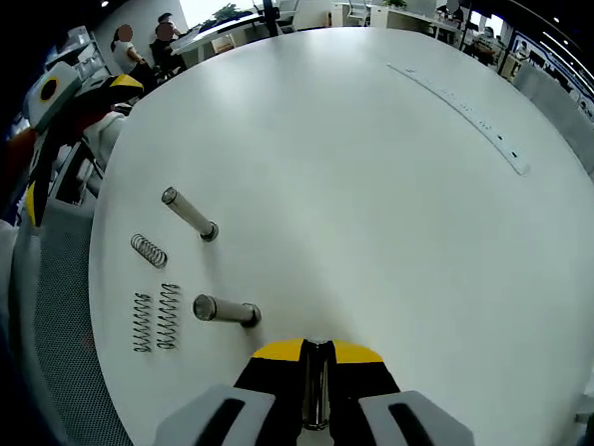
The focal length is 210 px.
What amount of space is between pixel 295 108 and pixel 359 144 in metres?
0.100

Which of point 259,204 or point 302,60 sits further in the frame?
point 302,60

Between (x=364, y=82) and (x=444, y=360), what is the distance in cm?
34.8

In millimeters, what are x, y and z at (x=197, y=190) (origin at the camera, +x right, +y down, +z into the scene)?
(-100, -34, 195)

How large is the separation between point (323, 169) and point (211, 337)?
0.165m

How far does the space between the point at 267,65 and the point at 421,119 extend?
30.8 cm

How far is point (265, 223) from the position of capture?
0.165m

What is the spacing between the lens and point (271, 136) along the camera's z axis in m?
0.214

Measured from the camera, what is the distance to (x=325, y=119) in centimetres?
21.7

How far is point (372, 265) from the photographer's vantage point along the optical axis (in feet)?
0.455

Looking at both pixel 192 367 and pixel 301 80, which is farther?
pixel 301 80

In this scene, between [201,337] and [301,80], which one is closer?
[201,337]

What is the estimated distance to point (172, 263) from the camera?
0.162m

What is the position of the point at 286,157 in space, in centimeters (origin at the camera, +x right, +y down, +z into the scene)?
(-1.1, -6.2, 19.6)

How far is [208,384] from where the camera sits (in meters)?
0.113

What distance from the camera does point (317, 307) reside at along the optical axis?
13.1 centimetres

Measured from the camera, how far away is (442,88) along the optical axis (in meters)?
0.248
